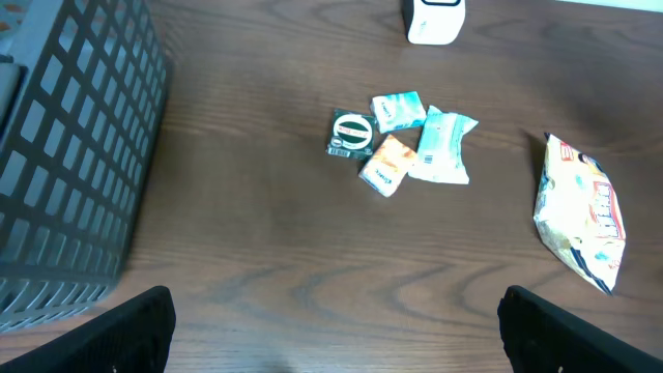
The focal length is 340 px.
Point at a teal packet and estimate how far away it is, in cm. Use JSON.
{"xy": [399, 112], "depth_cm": 49.5}
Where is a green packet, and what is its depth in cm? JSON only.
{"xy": [350, 141], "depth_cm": 47.5}
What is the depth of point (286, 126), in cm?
49.5
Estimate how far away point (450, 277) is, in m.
0.452
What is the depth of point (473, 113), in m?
0.550
